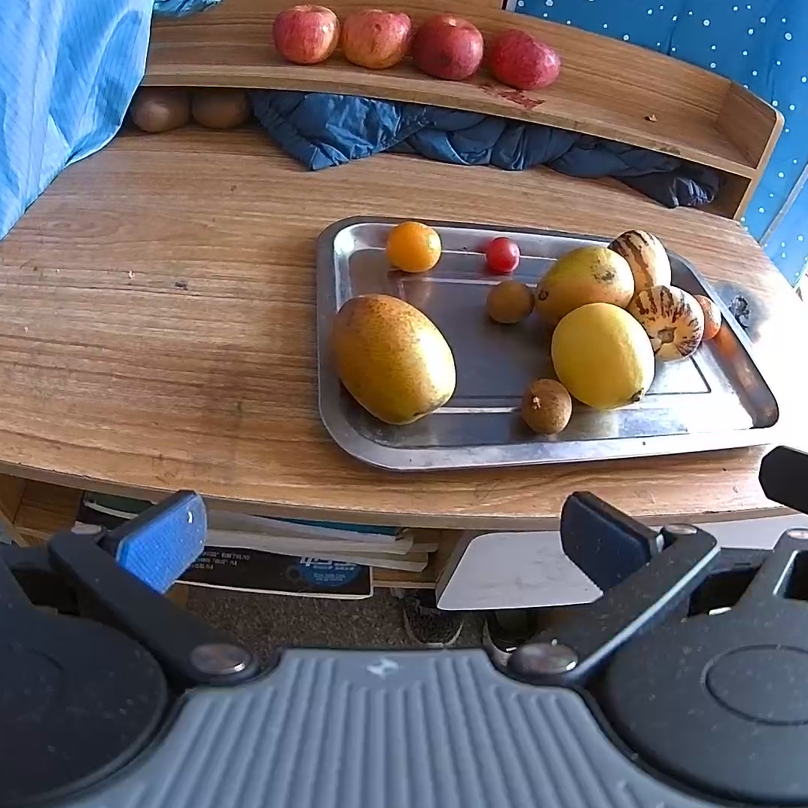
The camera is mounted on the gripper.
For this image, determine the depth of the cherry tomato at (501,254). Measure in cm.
38
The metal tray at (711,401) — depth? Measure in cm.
33
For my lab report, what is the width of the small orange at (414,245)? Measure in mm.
36
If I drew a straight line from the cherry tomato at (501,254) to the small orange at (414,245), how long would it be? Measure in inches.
3
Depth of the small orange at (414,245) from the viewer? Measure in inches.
14
